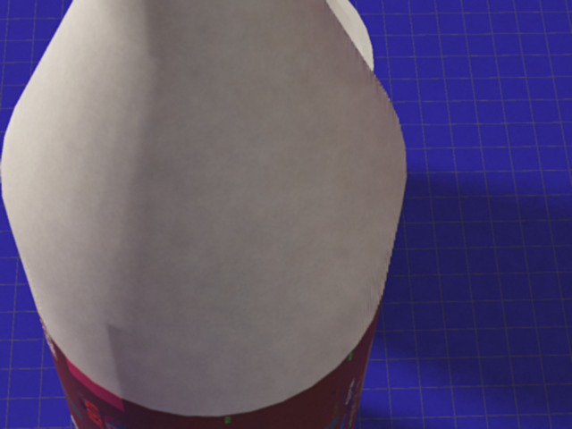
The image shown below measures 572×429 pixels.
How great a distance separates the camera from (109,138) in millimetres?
202

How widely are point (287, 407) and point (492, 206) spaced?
0.692 ft

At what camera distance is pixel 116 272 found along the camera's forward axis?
216 millimetres

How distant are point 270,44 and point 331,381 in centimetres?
9.4

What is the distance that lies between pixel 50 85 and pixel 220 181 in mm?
34

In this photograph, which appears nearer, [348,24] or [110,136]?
[110,136]

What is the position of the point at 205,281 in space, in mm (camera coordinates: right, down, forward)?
(-14, 11, 214)

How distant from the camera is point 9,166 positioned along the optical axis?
0.233 metres

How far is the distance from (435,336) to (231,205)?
0.234 meters

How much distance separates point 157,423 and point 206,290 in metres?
0.055

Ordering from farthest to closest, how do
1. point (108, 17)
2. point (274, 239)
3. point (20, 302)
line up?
point (20, 302) → point (274, 239) → point (108, 17)

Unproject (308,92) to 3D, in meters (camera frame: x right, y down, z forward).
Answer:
(0.004, -0.019, 0.202)

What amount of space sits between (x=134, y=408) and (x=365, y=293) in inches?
2.13

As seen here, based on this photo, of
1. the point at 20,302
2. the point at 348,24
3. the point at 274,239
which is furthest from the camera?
the point at 20,302

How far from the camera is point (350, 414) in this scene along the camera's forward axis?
1.012 ft

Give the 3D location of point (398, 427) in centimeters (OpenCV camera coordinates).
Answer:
(3.6, 6.8, 41.2)

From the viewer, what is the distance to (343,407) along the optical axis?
11.46 inches

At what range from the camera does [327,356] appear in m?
0.250

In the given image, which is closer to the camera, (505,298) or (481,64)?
(505,298)

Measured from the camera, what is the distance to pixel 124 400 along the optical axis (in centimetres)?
25.6

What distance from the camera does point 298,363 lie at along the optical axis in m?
0.243

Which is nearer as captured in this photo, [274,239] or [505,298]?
[274,239]

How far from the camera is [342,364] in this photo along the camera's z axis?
262mm
